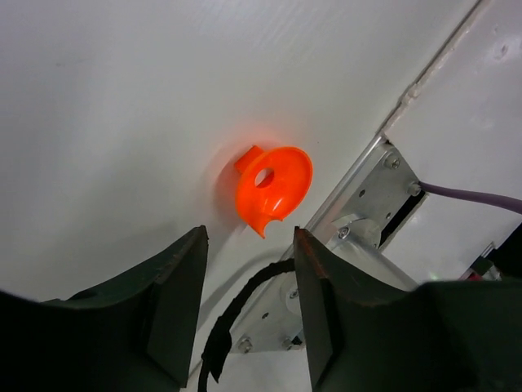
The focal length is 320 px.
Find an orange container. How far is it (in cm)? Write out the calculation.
Pixel: (276, 175)
Opposite edges: (238, 212), (300, 150)
Size in pixels = sqrt((300 - 238)^2 + (212 - 150)^2) = 88 px
Actual size: about 4.4 cm
Depth = focal length * actual size / size in pixels = 320 * 4.4 / 88 = 16.0 cm
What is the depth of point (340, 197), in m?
0.23
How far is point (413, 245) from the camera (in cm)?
35.9
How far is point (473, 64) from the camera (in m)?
0.23
